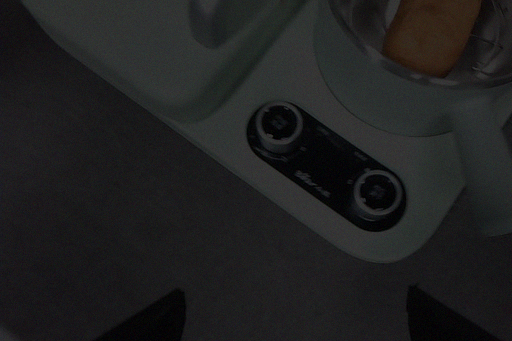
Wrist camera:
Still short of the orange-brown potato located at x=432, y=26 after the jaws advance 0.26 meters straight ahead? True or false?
false
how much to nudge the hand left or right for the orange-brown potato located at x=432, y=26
right 0.079 meters
